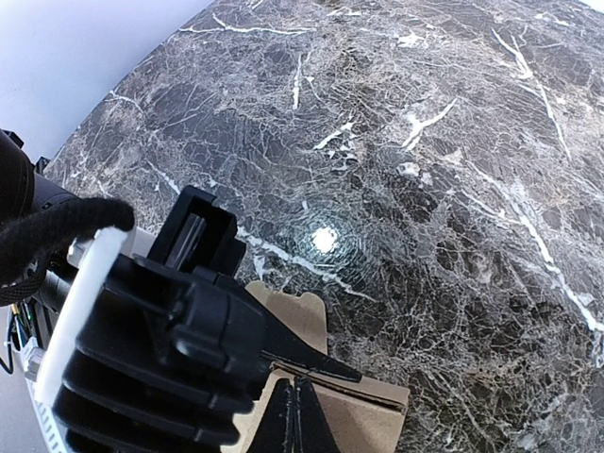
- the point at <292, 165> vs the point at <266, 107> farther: The point at <266, 107>.
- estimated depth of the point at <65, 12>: 14 inches.
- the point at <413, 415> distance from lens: 6 inches.
